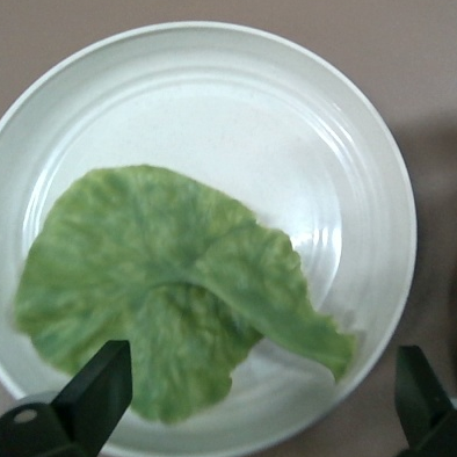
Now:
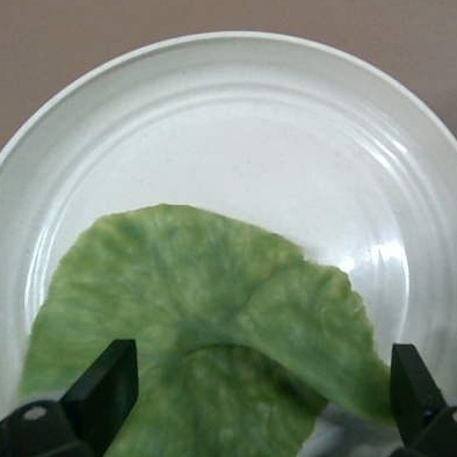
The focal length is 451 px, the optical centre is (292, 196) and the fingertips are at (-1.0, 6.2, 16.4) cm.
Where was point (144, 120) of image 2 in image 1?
[136, 89]
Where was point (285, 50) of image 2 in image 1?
[264, 44]
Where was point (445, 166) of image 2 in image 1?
[384, 161]
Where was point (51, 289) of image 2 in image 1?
[46, 224]
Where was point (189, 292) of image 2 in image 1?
[159, 239]
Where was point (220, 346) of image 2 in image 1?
[180, 284]
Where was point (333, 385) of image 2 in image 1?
[267, 323]
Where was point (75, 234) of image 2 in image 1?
[70, 181]
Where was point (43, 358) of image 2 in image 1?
[36, 279]
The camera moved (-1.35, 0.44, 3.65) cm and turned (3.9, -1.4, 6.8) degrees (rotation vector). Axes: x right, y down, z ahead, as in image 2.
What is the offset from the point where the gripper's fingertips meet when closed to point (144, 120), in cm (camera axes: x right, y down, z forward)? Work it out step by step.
In image 1: (136, 89)
Lens distortion: small
With the camera's turn undone = (136, 89) rotated by (-3.9, 1.4, -6.8) degrees = (141, 140)
Shift in y = 140 - 120 = 20 px
Pixels from centre = 140 - 196 = -56 px
Depth = (focal length * move down - pixels from centre * move ahead) / shift = (451 * 0.44 - (-56) * 3.65) / 20 = (198.44 - (-204.4)) / 20 = 402.84 / 20 = 20.1 cm
Right of the camera = (x - centre x) * depth / focal length = (144 - 292) * 20.1 / 451 = -6.6 cm
Down from the camera = (y - centre y) * depth / focal length = (120 - 196) * 20.1 / 451 = -3.4 cm
From the fingertips = (right, down, depth) - fingertips = (-6.6, -3.4, 20.1) - (-1.0, 6.2, 16.4) = (-5.6, -9.6, 3.7) cm
Would closing now pinch that exact spot? no
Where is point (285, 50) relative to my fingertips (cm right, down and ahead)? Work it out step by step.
In image 1: (264, 44)
Lens distortion: small
With the camera's turn undone = (264, 44) rotated by (-3.9, 1.4, -6.8) degrees = (260, 81)
Shift in y = 81 - 50 = 31 px
Pixels from centre = 81 - 196 = -115 px
Depth = (focal length * move down - pixels from centre * move ahead) / shift = (451 * 0.44 - (-115) * 3.65) / 31 = (198.44 - (-419.75)) / 31 = 618.19 / 31 = 19.9 cm
Right of the camera = (x - centre x) * depth / focal length = (285 - 292) * 19.9 / 451 = -0.3 cm
Down from the camera = (y - centre y) * depth / focal length = (50 - 196) * 19.9 / 451 = -6.4 cm
From the fingertips = (right, down, depth) - fingertips = (-0.3, -6.4, 19.9) - (-1.0, 6.2, 16.4) = (0.7, -12.6, 3.5) cm
Would closing now pinch that exact spot? no
